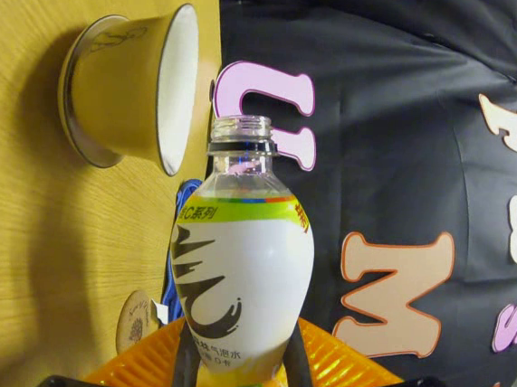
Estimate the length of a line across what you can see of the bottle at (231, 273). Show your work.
True size ≈ 5.2 cm
Edges: (172, 273), (311, 273)
Apparent size = 311 - 172 = 139 px
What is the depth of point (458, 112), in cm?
62.2
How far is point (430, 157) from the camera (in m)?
0.555
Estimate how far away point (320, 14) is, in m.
0.661
